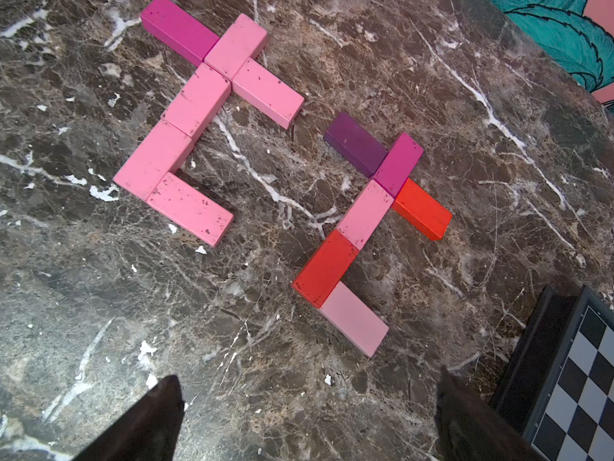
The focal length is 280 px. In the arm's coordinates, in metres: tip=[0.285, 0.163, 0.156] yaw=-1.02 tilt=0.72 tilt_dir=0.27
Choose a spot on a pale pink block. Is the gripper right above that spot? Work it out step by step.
Pale pink block: pixel (257, 85)
Going straight down, the gripper lands at: (267, 334)
Gap right in the image ~ -0.020 m
Gap up in the image ~ 0.203 m
Image right, in the arm's axes = (cos(yaw), sin(yaw)) = (cos(-1.02), sin(-1.02)) = (0.523, -0.852)
Image up, in the arm's axes = (-sin(yaw), cos(yaw)) = (0.852, 0.523)
Move = gap right * image right + gap up * image up = -0.020 * (0.523, -0.852) + 0.203 * (0.852, 0.523) = (0.162, 0.123) m
Target = tip + move = (0.285, 0.163) + (0.162, 0.123) = (0.447, 0.286) m
Distance to move = sqrt(0.162**2 + 0.123**2) = 0.203 m
Lined up (within 0.02 m)? 0.203 >= 0.02, so no
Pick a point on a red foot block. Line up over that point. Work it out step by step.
Red foot block: pixel (334, 256)
Going straight down, the gripper lands at: (267, 334)
Gap right in the image ~ 0.054 m
Gap up in the image ~ 0.062 m
Image right, in the arm's axes = (cos(yaw), sin(yaw)) = (cos(-1.02), sin(-1.02)) = (0.523, -0.852)
Image up, in the arm's axes = (-sin(yaw), cos(yaw)) = (0.852, 0.523)
Move = gap right * image right + gap up * image up = 0.054 * (0.523, -0.852) + 0.062 * (0.852, 0.523) = (0.081, -0.014) m
Target = tip + move = (0.285, 0.163) + (0.081, -0.014) = (0.366, 0.149) m
Distance to move = sqrt(0.081**2 + (-0.014)**2) = 0.082 m
Lined up already (within 0.02 m)? 0.082 >= 0.02, so no
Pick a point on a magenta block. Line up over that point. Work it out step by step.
Magenta block: pixel (167, 22)
Going straight down, the gripper lands at: (267, 334)
Gap right in the image ~ -0.100 m
Gap up in the image ~ 0.244 m
Image right, in the arm's axes = (cos(yaw), sin(yaw)) = (cos(-1.02), sin(-1.02)) = (0.523, -0.852)
Image up, in the arm's axes = (-sin(yaw), cos(yaw)) = (0.852, 0.523)
Move = gap right * image right + gap up * image up = -0.100 * (0.523, -0.852) + 0.244 * (0.852, 0.523) = (0.156, 0.213) m
Target = tip + move = (0.285, 0.163) + (0.156, 0.213) = (0.441, 0.376) m
Distance to move = sqrt(0.156**2 + 0.213**2) = 0.264 m
Lined up already (within 0.02 m)? 0.264 >= 0.02, so no
